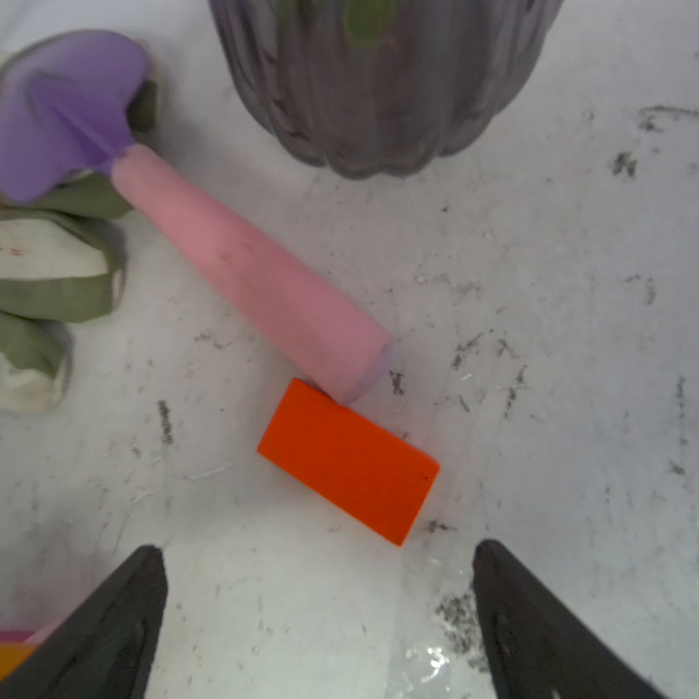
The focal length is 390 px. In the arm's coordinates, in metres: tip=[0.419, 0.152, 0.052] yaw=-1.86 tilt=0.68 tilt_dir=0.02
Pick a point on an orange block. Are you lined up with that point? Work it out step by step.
Orange block: pixel (345, 464)
Spot straight below the gripper: (336, 522)
Offset right in the image ≈ 0.006 m
Offset up in the image ≈ 0.019 m
Image right, in the arm's axes = (cos(yaw), sin(yaw)) = (cos(-1.86), sin(-1.86)) = (-0.285, -0.958)
Image up, in the arm's axes = (-sin(yaw), cos(yaw)) = (0.958, -0.285)
Move = offset right × image right + offset up × image up = 0.006 × (-0.285, -0.958) + 0.019 × (0.958, -0.285) = (0.016, -0.011) m
New position = tip + move = (0.419, 0.152) + (0.016, -0.011) = (0.435, 0.141) m
Length of the move = √(0.016² + (-0.011)²) = 0.019 m
Lined up (within 0.02 m)? 0.019 < 0.02, so yes
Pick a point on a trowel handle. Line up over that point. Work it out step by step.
Trowel handle: pixel (258, 272)
Spot straight below the gripper: (336, 522)
Offset right in the image ≈ -0.016 m
Offset up in the image ≈ 0.071 m
Image right, in the arm's axes = (cos(yaw), sin(yaw)) = (cos(-1.86), sin(-1.86)) = (-0.285, -0.958)
Image up, in the arm's axes = (-sin(yaw), cos(yaw)) = (0.958, -0.285)
Move = offset right × image right + offset up × image up = -0.016 × (-0.285, -0.958) + 0.071 × (0.958, -0.285) = (0.073, -0.005) m
New position = tip + move = (0.419, 0.152) + (0.073, -0.005) = (0.492, 0.147) m
Length of the move = √(0.073² + (-0.005)²) = 0.073 m
Lined up already (within 0.02 m)? 0.073 ≥ 0.02, so no
